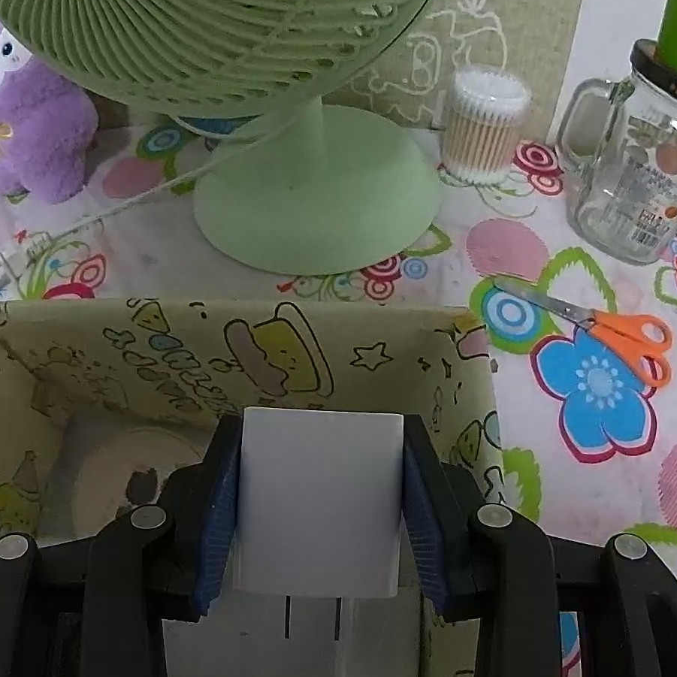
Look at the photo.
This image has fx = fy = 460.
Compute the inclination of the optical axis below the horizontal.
about 58°

